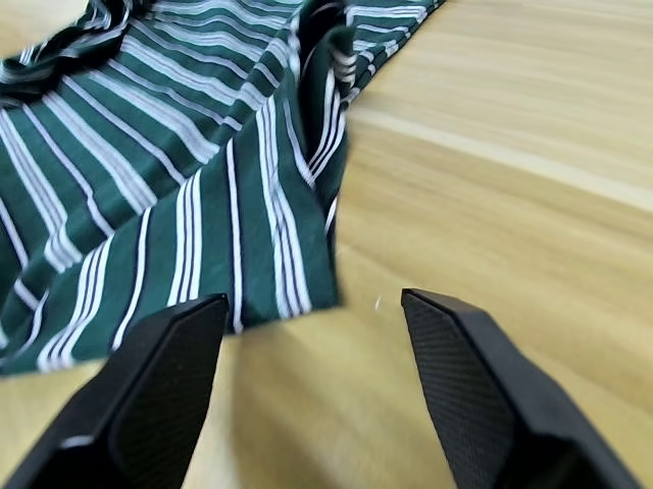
From the viewpoint, the spot at [46, 75] is farther than the spot at [118, 168] by approximately 7.9 cm.
From the look of it, the spot at [377, 404] is 9.7 cm from the camera.
Relative to the spot at [535, 305], the spot at [379, 51] is further back by 7.7 cm.
In this photo, of the spot at [571, 373] and the spot at [281, 182], the one closer to the camera is the spot at [571, 373].
Taking depth into account, the spot at [118, 168] and the spot at [535, 305] are 21.2 cm apart.
